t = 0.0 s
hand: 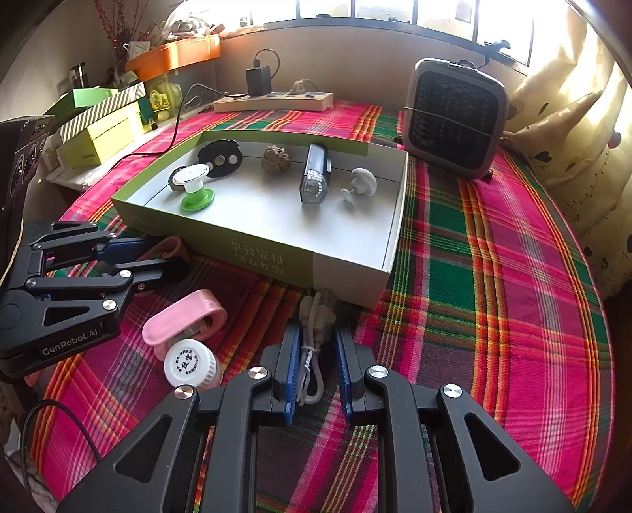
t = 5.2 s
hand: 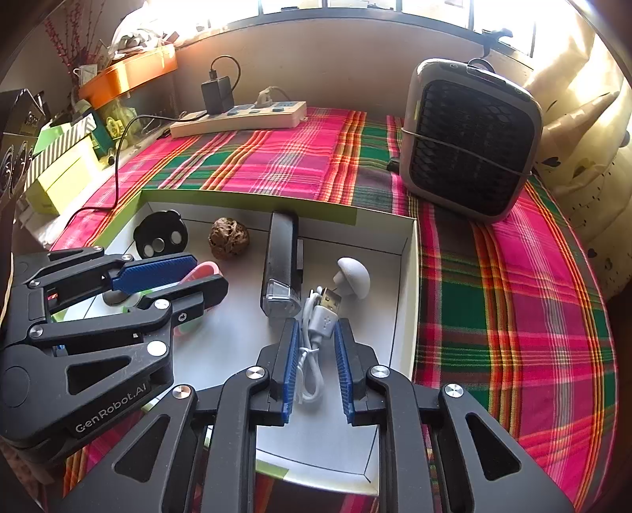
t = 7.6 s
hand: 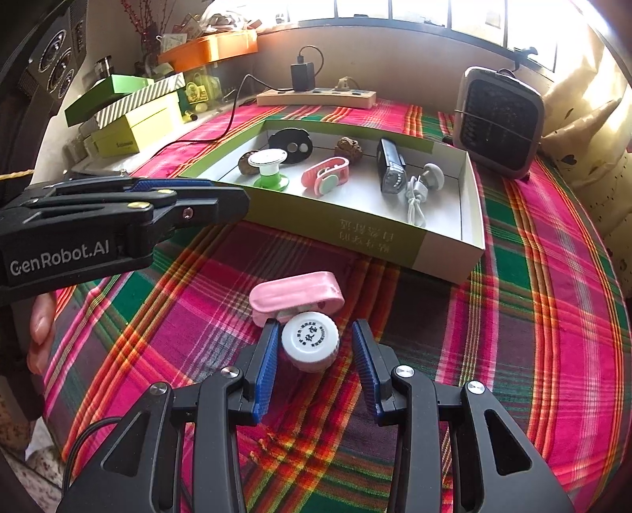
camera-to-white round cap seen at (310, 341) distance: 11 centimetres.
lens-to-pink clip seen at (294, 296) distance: 12 centimetres.
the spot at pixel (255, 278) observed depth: 16 centimetres.
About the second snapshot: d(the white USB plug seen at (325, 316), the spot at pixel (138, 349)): 9 centimetres.
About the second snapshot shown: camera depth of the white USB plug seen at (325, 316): 13 centimetres.
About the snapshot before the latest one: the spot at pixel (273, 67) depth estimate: 38 centimetres.
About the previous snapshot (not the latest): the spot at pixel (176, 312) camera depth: 10 centimetres.
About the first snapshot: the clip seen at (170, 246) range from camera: 15 centimetres.
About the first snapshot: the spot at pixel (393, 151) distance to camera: 20 centimetres.
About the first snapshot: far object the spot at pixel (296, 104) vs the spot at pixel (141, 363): The spot at pixel (296, 104).
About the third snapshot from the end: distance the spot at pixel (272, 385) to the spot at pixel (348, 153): 21 centimetres.
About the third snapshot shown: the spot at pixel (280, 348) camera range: 12 centimetres.
